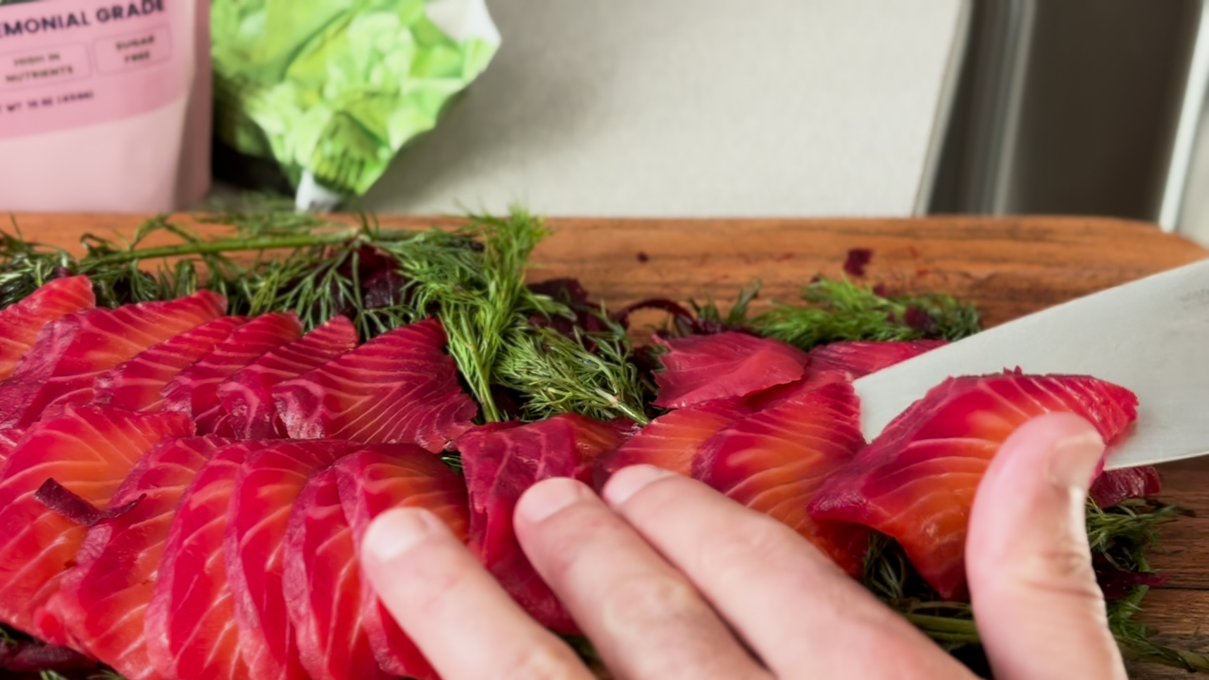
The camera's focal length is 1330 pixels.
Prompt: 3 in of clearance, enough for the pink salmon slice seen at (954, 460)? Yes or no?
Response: Yes

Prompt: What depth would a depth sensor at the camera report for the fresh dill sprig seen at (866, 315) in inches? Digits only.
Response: 14.2

